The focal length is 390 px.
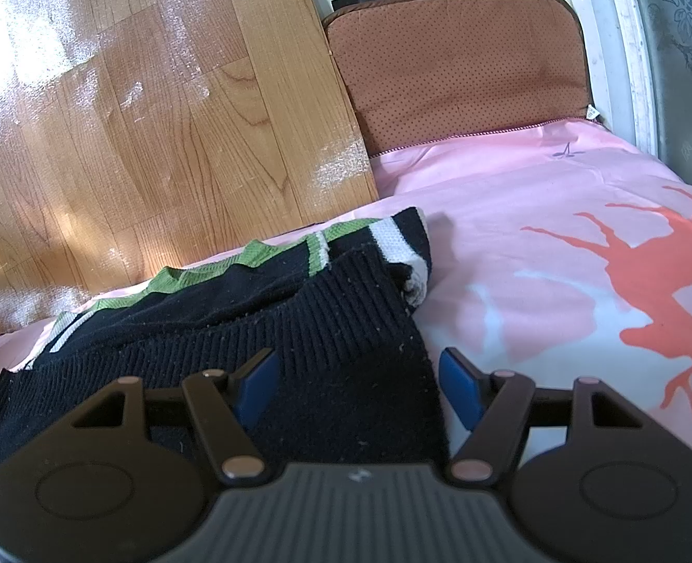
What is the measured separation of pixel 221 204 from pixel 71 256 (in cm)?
29.9

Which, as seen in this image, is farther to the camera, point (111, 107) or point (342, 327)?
point (111, 107)

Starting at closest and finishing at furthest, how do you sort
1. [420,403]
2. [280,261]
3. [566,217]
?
[420,403]
[566,217]
[280,261]

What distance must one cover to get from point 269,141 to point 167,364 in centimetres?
28.6

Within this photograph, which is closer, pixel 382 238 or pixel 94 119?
pixel 382 238

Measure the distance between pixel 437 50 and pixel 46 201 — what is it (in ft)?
1.97

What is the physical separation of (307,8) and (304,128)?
14.2 cm

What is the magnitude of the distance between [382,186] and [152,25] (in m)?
0.36

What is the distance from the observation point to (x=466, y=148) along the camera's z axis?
1.261 ft

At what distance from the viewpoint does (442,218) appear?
32.2 centimetres

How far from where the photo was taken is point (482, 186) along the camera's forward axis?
1.136 feet

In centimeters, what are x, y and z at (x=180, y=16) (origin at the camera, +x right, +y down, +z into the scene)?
(-20.4, -31.7, 35.5)

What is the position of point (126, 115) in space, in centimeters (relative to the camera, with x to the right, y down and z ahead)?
(-28.8, -21.3, 41.1)

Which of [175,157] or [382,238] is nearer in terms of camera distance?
[382,238]

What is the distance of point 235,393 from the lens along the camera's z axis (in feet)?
0.31

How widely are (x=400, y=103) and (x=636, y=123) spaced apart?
0.994ft

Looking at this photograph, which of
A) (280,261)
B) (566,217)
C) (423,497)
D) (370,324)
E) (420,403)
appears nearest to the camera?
(423,497)

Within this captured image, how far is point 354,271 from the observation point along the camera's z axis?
0.699 ft

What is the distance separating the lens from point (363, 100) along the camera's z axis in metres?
0.39

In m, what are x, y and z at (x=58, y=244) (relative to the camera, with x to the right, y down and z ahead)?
(-0.471, -0.056, 0.504)

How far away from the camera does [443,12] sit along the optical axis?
0.33 metres

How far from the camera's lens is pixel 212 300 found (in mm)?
294

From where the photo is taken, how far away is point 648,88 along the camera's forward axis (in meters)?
0.32
